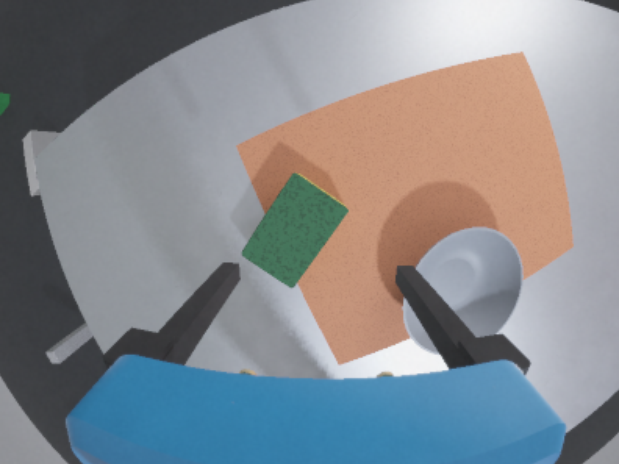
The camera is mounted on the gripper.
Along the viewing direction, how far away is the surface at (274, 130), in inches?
11.7 in.
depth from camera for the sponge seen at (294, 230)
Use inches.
11.0 in.
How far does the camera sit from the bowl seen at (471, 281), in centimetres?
31.8 cm.
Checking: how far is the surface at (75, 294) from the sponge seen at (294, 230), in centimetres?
42.6 cm.
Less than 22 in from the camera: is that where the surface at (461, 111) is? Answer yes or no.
Yes.
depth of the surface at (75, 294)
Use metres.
0.362 m.
